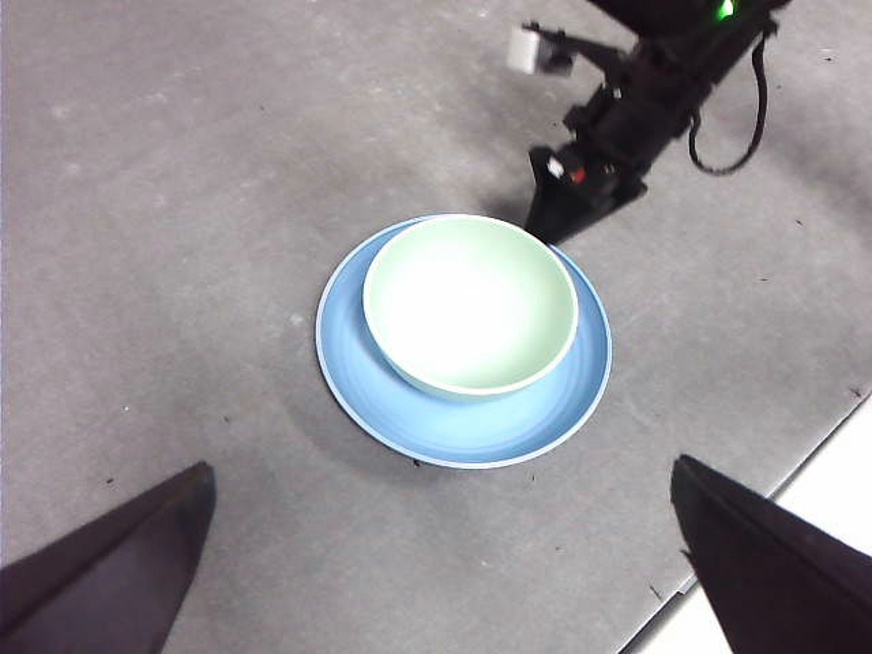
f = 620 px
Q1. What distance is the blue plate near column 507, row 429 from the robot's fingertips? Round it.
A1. 0.28 meters

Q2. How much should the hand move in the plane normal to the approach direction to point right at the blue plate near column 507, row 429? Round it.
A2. right by 0.04 meters, then down by 0.13 meters

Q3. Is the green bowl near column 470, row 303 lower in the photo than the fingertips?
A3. no

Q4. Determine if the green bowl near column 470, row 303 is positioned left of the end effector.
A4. no

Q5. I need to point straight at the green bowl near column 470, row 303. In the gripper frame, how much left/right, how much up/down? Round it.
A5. right by 0.02 meters, then down by 0.07 meters

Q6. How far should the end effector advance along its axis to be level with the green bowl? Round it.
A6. 0.31 meters

